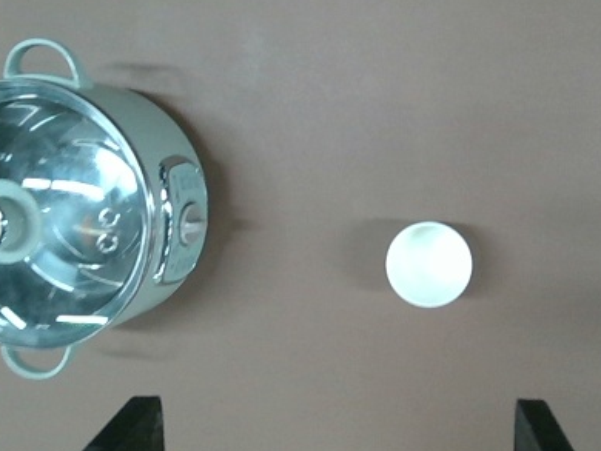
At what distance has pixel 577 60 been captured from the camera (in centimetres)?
54.8

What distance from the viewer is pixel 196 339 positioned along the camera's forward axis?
2.243 ft

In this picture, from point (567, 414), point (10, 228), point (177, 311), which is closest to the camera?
point (10, 228)

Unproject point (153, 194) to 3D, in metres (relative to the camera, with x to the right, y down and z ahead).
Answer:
(-0.124, -0.027, 0.528)

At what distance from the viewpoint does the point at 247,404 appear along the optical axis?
0.68 m

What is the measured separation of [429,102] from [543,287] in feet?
0.72

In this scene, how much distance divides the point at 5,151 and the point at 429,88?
0.41 metres

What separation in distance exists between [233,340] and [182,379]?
7.7 centimetres

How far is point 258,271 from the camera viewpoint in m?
0.66

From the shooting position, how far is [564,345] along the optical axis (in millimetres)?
588

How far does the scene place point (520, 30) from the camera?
0.56 m

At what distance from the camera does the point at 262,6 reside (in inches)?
24.18

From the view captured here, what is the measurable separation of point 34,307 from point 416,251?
0.36 meters

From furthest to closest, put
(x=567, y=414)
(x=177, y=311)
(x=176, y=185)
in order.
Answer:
1. (x=177, y=311)
2. (x=567, y=414)
3. (x=176, y=185)

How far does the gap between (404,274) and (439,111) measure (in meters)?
0.17

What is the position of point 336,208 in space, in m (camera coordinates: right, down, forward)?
(0.039, -0.018, 0.625)

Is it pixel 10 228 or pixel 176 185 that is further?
pixel 176 185

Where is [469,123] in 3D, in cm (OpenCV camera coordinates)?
(16.9, -10.2, 58.1)

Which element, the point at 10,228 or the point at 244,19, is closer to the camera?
the point at 10,228

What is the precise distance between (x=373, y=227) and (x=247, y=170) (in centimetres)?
14.7

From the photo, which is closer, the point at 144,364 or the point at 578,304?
the point at 578,304

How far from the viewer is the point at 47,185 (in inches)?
23.25

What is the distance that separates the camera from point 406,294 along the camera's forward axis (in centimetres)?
53.5
